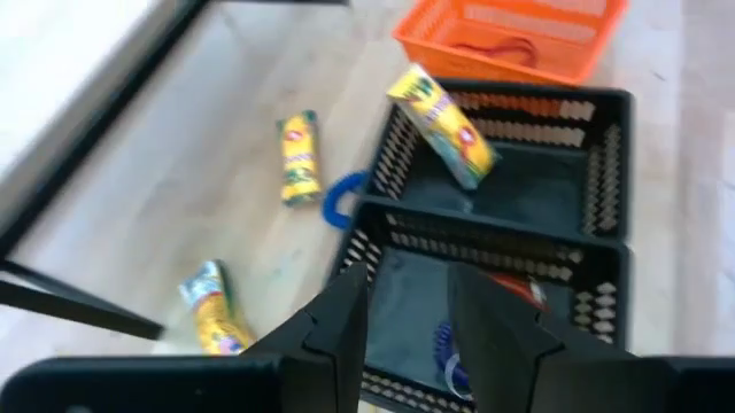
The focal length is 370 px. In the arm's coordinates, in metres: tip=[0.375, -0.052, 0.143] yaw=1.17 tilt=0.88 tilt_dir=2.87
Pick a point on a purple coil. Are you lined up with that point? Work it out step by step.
Purple coil: at (445, 350)
Spot straight below the gripper: (423, 355)
Gap right in the picture ≈ 0.013 m
Gap up in the picture ≈ 0.001 m
Picture right, in the arm's axes = (cos(yaw), sin(yaw)) = (cos(1.17), sin(1.17)) = (0.390, 0.921)
Picture up, in the arm's axes = (-sin(yaw), cos(yaw)) = (-0.921, 0.390)
Move = gap right * picture right + gap up * picture up = 0.013 * (0.390, 0.921) + 0.001 * (-0.921, 0.390) = (0.004, 0.012) m
New position = tip + move = (0.375, -0.052) + (0.004, 0.012) = (0.379, -0.040) m
Length of the move = sqrt(0.004^2 + 0.012^2) = 0.013 m
Lined up (within 0.02 m)? 0.013 < 0.02, so yes
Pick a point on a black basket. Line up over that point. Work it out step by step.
Black basket: at (555, 188)
Spot straight below the gripper: (423, 355)
Gap right in the picture ≈ 0.103 m
Gap up in the picture ≈ 0.112 m
Picture right, in the arm's axes = (cos(yaw), sin(yaw)) = (cos(1.17), sin(1.17)) = (0.390, 0.921)
Picture up, in the arm's axes = (-sin(yaw), cos(yaw)) = (-0.921, 0.390)
Move = gap right * picture right + gap up * picture up = 0.103 * (0.390, 0.921) + 0.112 * (-0.921, 0.390) = (-0.063, 0.139) m
New position = tip + move = (0.375, -0.052) + (-0.063, 0.139) = (0.312, 0.087) m
Length of the move = sqrt((-0.063)^2 + 0.139^2) = 0.153 m
Already lined up (within 0.02 m)? 0.153 >= 0.02, so no
